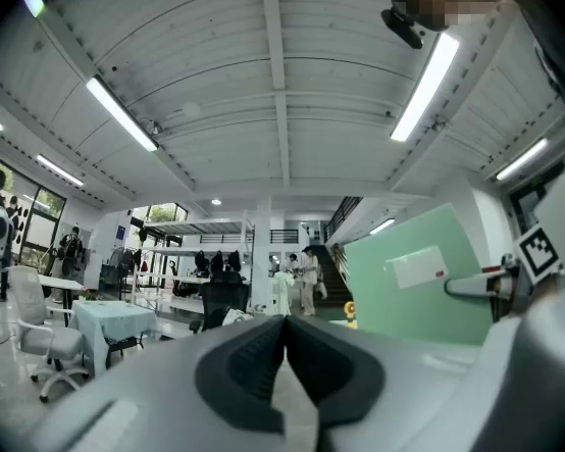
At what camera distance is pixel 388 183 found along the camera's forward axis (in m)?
2.567

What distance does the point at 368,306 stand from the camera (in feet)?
0.814

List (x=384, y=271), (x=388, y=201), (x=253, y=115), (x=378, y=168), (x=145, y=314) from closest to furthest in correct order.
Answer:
(x=384, y=271) < (x=145, y=314) < (x=253, y=115) < (x=378, y=168) < (x=388, y=201)

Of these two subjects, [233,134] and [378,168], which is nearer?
[233,134]

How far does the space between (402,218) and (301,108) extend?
12.158 feet

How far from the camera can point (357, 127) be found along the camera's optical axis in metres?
1.689

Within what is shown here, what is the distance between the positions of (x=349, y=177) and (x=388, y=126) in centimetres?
114.3

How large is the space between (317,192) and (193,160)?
219.9cm

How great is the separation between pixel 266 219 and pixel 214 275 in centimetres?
130.2

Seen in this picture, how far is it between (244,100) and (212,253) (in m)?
1.923

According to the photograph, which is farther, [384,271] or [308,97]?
[308,97]

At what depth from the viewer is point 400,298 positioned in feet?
0.685

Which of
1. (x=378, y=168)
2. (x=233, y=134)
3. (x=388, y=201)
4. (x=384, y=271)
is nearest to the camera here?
(x=384, y=271)

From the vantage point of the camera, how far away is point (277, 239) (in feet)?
20.206

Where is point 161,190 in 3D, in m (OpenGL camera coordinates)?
(-2.734, 0.860, -2.958)

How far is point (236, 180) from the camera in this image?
282.6 centimetres

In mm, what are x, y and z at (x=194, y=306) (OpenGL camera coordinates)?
(-1239, -1111, -1805)

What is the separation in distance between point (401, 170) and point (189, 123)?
3228 mm

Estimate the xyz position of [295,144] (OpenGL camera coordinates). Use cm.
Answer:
(17.9, 115.4, -205.7)

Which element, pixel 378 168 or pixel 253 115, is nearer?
pixel 253 115

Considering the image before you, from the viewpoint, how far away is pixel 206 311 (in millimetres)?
1319

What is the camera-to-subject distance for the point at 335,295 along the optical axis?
13.694 feet

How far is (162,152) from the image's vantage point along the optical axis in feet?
6.329
